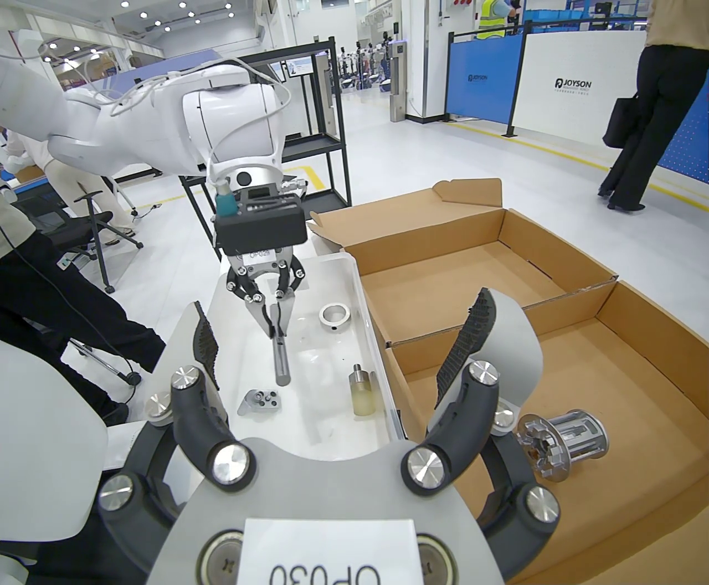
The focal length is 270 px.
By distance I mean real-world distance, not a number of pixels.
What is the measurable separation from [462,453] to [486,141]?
408.7cm

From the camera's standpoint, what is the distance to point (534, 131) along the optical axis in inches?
127.84

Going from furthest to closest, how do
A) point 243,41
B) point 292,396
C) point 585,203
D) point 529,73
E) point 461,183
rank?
point 243,41 → point 529,73 → point 585,203 → point 461,183 → point 292,396

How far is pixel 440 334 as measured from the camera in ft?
0.97

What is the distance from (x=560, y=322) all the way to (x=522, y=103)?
4.12m

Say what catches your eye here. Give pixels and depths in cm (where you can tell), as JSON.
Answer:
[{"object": "ribbed metal hub", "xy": [560, 437], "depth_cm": 21.4}, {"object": "metal ring", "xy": [335, 317]}, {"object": "yellow-capped fitting", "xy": [361, 393], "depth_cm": 30.2}, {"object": "small grey plate", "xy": [259, 402], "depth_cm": 30.9}]

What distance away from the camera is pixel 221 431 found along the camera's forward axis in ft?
0.23

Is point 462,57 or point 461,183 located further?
point 462,57

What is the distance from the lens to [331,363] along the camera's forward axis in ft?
1.17

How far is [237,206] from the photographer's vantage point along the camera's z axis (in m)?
0.20

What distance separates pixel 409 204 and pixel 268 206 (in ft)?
1.74

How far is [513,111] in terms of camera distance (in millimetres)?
3226

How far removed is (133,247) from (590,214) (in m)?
3.77

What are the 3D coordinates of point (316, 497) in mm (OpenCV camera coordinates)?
(-5, 43, 55)

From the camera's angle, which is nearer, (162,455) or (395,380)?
(162,455)

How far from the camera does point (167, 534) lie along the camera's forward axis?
55 mm

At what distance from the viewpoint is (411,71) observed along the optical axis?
3.76 m

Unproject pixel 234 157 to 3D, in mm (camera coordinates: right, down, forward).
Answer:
(-115, -145, 283)
